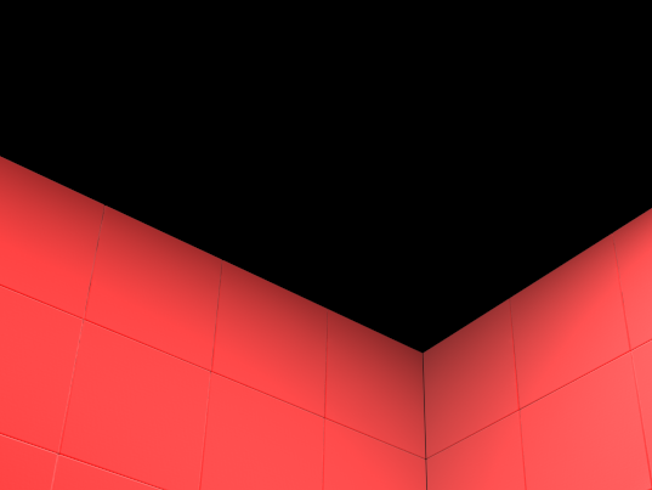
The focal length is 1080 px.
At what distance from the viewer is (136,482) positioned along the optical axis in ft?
10.9

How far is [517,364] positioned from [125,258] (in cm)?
148

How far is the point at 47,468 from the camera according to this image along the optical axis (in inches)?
124

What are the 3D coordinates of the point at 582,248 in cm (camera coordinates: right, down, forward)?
(93, 2, 399)

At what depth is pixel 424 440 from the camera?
4248 millimetres

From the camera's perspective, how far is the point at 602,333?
371 centimetres

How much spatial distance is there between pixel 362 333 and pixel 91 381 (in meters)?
1.30

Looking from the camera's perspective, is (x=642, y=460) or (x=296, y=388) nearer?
(x=642, y=460)

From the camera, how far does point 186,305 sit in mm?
3824

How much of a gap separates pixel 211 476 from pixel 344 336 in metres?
0.96

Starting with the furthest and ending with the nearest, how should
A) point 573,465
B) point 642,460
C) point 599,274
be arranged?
point 599,274 → point 573,465 → point 642,460

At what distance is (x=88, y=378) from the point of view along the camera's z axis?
341 cm

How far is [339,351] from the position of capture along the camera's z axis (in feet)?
13.8

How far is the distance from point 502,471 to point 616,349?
598mm

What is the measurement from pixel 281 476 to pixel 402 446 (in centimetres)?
64

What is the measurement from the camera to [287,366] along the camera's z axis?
398 centimetres

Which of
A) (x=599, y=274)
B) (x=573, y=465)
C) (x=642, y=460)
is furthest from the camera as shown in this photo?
(x=599, y=274)

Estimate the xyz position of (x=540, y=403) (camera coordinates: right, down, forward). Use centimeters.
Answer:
(76, 56, 381)

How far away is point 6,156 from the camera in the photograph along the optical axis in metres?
3.67

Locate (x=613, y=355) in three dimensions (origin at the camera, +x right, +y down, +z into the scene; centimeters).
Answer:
(96, 37, 363)

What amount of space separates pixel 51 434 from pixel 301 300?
1.29 m

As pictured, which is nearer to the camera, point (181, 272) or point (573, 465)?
point (573, 465)
